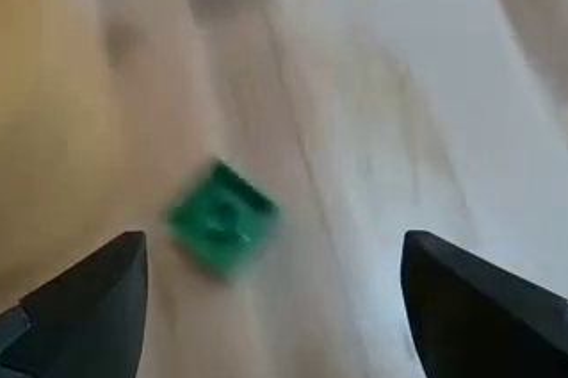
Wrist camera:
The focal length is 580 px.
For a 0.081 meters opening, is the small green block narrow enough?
Yes
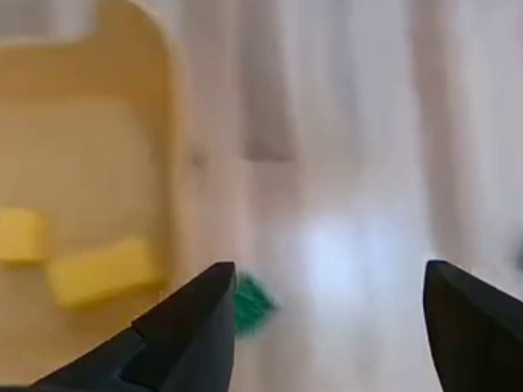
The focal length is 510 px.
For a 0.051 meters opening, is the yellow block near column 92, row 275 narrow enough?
Yes
